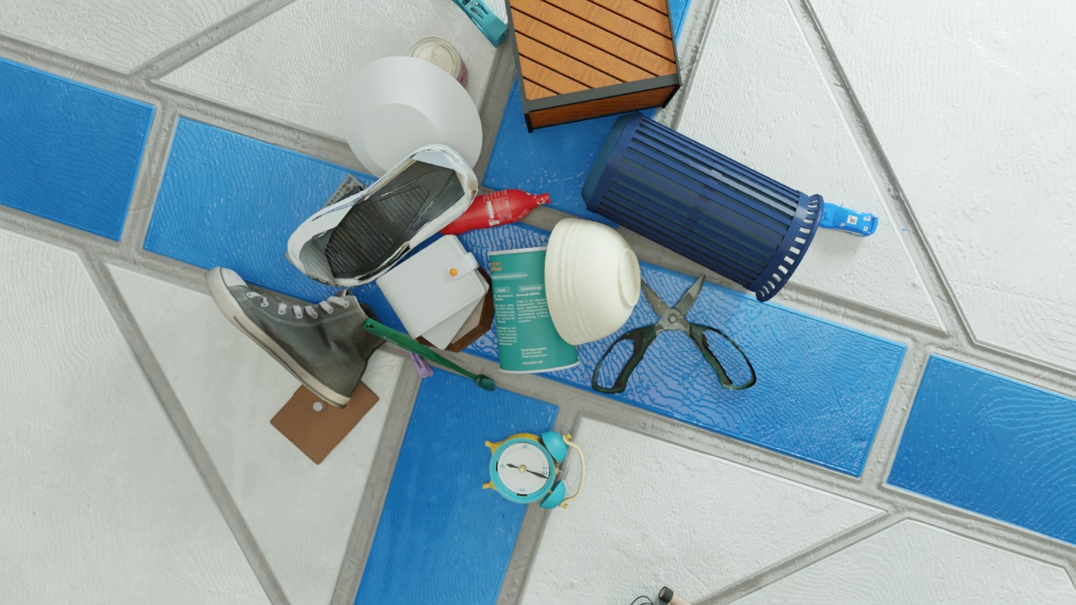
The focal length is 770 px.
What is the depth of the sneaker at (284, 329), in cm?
95.0
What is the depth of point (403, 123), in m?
0.891
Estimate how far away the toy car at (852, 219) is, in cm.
93.3
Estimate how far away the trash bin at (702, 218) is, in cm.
90.2
